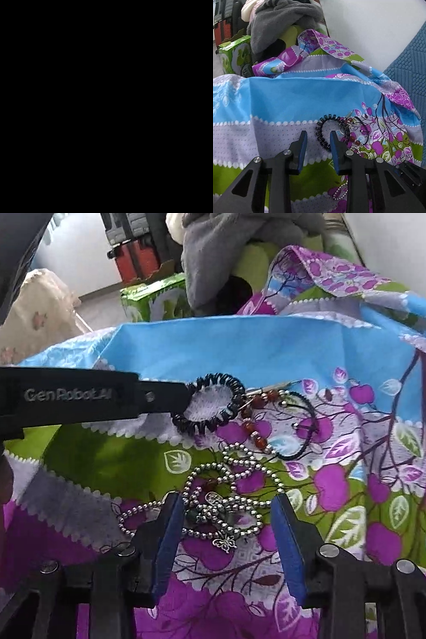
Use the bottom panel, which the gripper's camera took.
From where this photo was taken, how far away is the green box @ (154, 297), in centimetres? around 59.1 centimetres
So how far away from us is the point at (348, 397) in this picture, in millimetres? around 163 millimetres
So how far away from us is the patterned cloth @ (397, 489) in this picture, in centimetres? around 11.8 centimetres
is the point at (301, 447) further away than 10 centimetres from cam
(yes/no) yes
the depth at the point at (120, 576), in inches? around 2.5 inches
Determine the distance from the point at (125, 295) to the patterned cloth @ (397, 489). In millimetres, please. around 708 millimetres
